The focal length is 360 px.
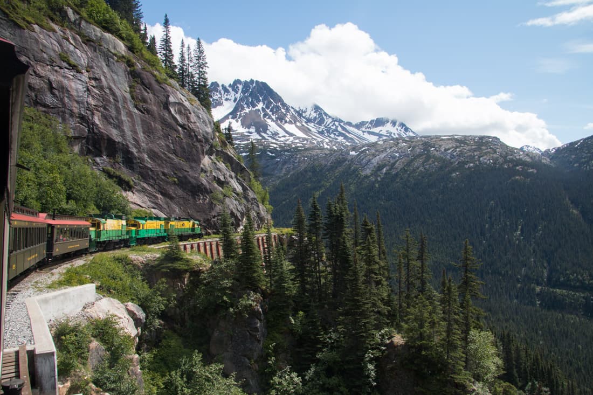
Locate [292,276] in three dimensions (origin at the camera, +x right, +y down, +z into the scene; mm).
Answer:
(-420, 9441, 43062)

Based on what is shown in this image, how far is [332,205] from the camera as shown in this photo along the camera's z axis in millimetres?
50094

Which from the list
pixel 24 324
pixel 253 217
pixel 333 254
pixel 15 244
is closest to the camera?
pixel 24 324

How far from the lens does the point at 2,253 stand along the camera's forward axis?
4.43m

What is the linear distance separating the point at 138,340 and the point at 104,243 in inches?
561

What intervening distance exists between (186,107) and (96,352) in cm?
5302

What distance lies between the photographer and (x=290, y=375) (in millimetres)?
35062

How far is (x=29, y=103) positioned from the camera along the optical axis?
46.2 metres

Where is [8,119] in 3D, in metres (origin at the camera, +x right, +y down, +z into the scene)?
(-2.56, -0.69, 3.19)

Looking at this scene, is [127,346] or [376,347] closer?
[127,346]

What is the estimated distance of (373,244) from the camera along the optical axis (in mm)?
45688

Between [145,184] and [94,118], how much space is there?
11.7 meters

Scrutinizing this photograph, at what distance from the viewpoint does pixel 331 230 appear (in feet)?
159

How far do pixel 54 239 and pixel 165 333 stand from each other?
494 inches

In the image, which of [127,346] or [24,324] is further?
[127,346]

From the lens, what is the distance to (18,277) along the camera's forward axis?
873 inches

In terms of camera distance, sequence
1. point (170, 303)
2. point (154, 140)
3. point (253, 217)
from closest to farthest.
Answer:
point (170, 303), point (154, 140), point (253, 217)

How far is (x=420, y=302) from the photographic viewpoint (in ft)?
121

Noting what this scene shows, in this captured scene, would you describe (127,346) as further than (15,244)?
Yes

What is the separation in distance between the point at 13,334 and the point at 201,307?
897 inches

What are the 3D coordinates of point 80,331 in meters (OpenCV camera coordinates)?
(-10.86, 6.73, 18.06)

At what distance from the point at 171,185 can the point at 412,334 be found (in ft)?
135

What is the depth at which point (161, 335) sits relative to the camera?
32.1 metres
